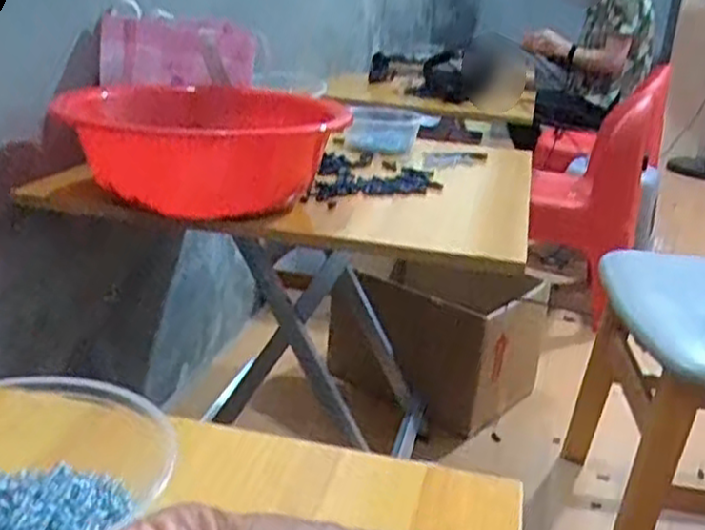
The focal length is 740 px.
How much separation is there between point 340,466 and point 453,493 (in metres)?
0.064

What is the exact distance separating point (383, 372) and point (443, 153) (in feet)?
1.299

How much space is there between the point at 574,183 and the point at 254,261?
127.5 centimetres

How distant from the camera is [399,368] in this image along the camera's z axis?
1.298 metres

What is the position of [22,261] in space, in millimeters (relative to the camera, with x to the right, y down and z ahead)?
(-382, -4, 858)

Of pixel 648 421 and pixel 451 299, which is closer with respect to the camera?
pixel 648 421

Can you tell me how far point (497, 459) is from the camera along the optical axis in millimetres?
1391

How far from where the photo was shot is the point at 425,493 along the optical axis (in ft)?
1.344

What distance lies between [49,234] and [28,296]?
0.262 feet

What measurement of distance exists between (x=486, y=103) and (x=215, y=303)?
1023mm

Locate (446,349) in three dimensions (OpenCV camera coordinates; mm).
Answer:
(162, 146, 1284)

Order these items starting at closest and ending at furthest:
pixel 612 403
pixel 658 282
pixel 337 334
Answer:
1. pixel 658 282
2. pixel 612 403
3. pixel 337 334

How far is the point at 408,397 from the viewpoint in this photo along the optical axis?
1315mm

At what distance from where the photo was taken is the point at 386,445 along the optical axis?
1441mm

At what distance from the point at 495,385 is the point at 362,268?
1.060 feet

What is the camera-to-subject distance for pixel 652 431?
932 mm

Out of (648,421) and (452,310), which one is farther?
(452,310)

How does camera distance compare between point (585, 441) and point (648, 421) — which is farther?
point (585, 441)

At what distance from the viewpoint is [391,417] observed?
1.386m

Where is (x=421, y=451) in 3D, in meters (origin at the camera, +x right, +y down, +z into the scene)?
(0.124, 0.335, 1.335)

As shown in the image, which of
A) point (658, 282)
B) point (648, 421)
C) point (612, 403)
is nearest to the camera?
point (648, 421)

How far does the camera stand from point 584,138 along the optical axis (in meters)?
2.362

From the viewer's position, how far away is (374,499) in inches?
16.07
